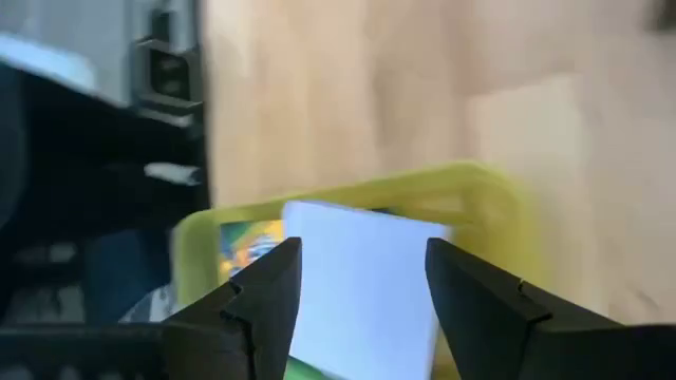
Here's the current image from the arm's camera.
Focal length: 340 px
Are the gripper fingertips closer than 7 centimeters to the yellow-green crayon box at pixel (248,245)? (Y/N) N
